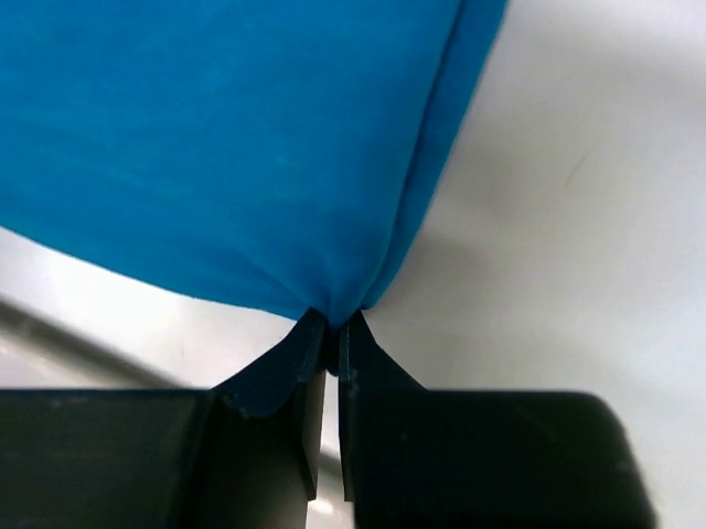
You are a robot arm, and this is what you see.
**Question:** Give the 3D distance separating the spot at (672, 435) and the spot at (496, 499).
**Answer:** approximately 0.152 m

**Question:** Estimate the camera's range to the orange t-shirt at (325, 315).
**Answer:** I don't see the orange t-shirt anywhere in the frame.

**Question:** Find the blue t-shirt. Give the pixel, then the depth in meters.
**Answer:** (222, 144), 0.127 m

